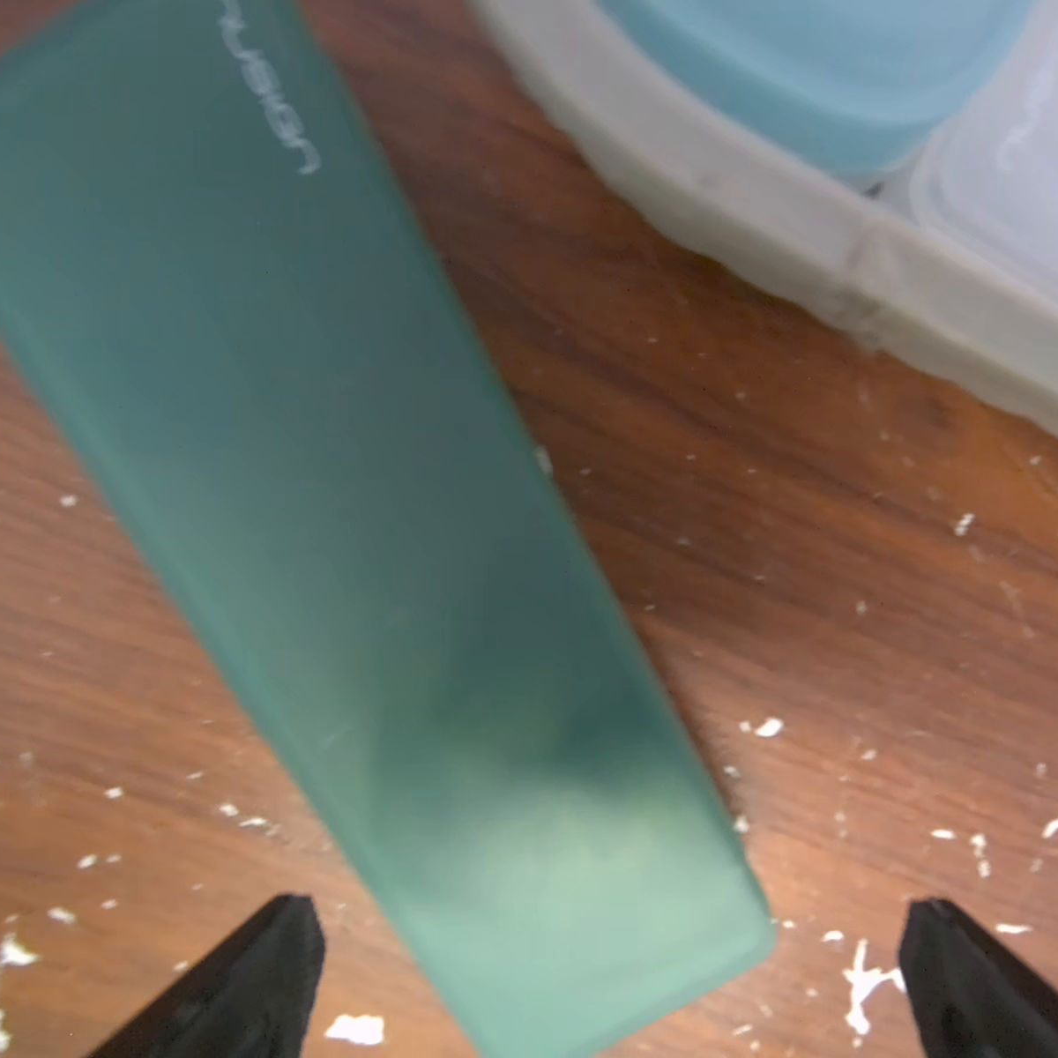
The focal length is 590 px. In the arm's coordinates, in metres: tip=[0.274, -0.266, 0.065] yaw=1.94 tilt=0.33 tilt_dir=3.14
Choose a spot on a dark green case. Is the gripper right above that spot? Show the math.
Dark green case: at (147, 185)
Going straight down, the gripper lands at: (595, 811)
Error right in the image ~ -0.072 m
Error up in the image ~ 0.106 m
Image right, in the arm's axes = (cos(yaw), sin(yaw)) = (cos(1.94), sin(1.94)) = (-0.361, 0.933)
Image up, in the arm's axes = (-sin(yaw), cos(yaw)) = (-0.933, -0.361)
Move = error right * image right + error up * image up = -0.072 * (-0.361, 0.933) + 0.106 * (-0.933, -0.361) = (-0.073, -0.105) m
Target = tip + move = (0.274, -0.266) + (-0.073, -0.105) = (0.201, -0.371) m
Distance to move = sqrt((-0.073)**2 + (-0.105)**2) = 0.128 m
Lined up (within 0.02 m)? 0.128 >= 0.02, so no
